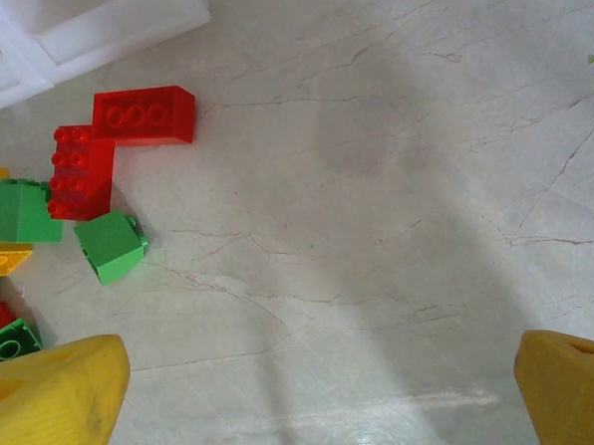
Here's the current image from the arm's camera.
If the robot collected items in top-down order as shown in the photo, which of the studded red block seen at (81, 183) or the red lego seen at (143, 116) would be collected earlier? The red lego.
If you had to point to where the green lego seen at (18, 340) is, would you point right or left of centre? Left.
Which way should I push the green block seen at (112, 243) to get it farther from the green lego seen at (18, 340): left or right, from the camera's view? Right.
